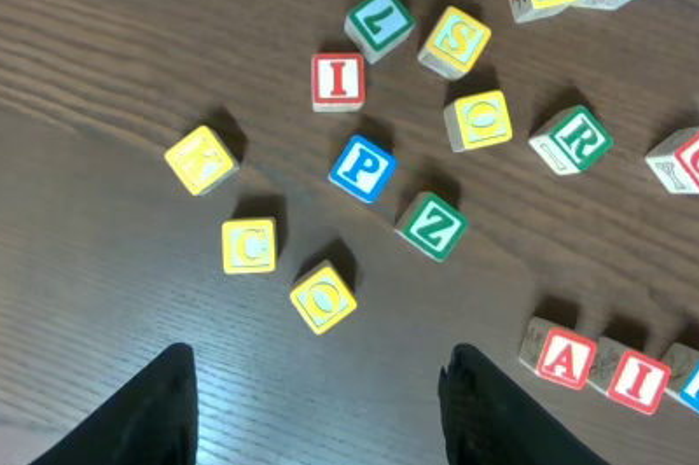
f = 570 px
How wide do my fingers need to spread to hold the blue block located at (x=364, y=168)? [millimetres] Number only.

29

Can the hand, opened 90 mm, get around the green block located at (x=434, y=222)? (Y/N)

Y

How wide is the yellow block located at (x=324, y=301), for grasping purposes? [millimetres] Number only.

30

